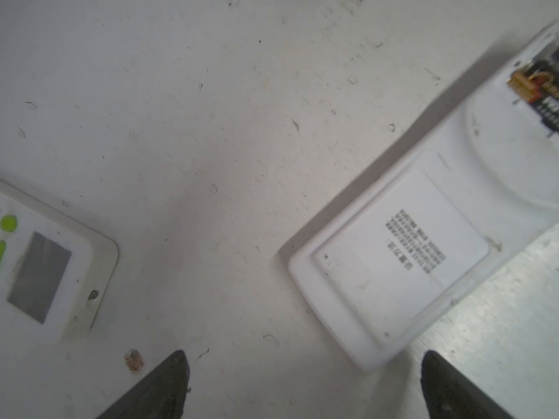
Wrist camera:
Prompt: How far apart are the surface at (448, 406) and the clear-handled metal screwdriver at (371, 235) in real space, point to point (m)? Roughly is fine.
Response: Can't see any clear-handled metal screwdriver

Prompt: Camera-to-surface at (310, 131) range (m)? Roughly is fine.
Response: 0.12 m

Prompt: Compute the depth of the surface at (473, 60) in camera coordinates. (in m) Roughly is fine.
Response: 0.10 m

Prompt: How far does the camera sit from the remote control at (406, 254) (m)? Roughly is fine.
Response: 0.09 m

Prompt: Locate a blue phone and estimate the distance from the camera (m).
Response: Not in frame

